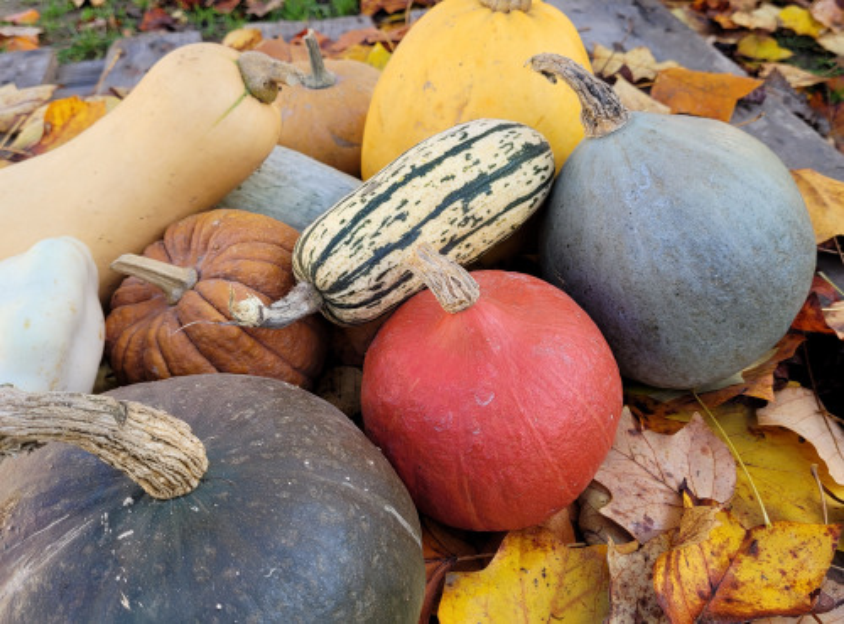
What is the length of the blue-grey kabocha squash located at 676,236 at its widest or tallest, whichever is longer, in millimeters?
I'd guess 230 millimetres.
The ribbed orange pumpkin located at 205,301: how wide, in millimeters?
Roughly 139 millimetres.
Can you tell whether the blue-grey kabocha squash located at 676,236 is broader than 300 millimetres?
no
From the image, estimate how long the striped delicata squash located at 411,215 really is. Answer in millimeters.
I'd put the striped delicata squash located at 411,215 at 220 millimetres.
Does a 120 millimetres opening suffice to grasp the striped delicata squash located at 411,215 across its width?
yes
Does the red kuri squash located at 490,395 stretch wider than 120 millimetres?
yes
